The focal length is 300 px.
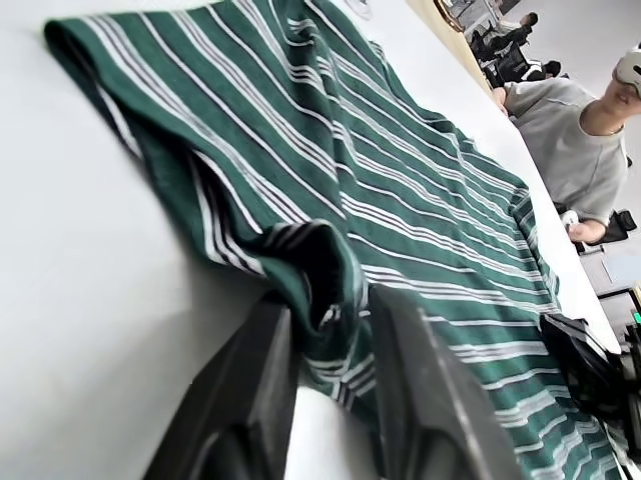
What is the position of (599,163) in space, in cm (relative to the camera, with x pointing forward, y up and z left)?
(97.5, 31.9, -87.6)

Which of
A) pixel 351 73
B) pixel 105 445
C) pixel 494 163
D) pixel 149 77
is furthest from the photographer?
pixel 494 163

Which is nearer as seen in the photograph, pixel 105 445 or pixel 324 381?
pixel 105 445

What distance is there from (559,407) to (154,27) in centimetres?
31.7

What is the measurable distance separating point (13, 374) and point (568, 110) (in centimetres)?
135.4

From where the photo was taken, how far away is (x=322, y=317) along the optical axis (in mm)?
84

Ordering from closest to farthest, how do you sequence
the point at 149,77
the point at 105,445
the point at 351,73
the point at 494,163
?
the point at 105,445 < the point at 149,77 < the point at 351,73 < the point at 494,163

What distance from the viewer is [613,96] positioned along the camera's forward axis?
0.890 m

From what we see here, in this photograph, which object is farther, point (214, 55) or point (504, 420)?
point (504, 420)

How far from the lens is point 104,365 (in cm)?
7.2

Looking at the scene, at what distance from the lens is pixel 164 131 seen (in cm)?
9.1

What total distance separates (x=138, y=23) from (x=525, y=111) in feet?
4.354

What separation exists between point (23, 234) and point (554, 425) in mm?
283

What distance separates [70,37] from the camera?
8.5cm

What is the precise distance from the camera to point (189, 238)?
9.2 cm

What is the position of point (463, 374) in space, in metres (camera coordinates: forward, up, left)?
(0.061, -0.023, -0.027)

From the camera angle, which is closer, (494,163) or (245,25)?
(245,25)

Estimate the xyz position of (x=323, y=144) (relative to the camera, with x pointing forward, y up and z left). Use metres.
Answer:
(0.138, 0.053, 0.002)

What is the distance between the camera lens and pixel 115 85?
0.285 feet

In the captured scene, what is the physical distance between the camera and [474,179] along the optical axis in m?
0.314

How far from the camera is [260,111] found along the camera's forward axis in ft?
0.409

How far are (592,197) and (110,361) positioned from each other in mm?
1345
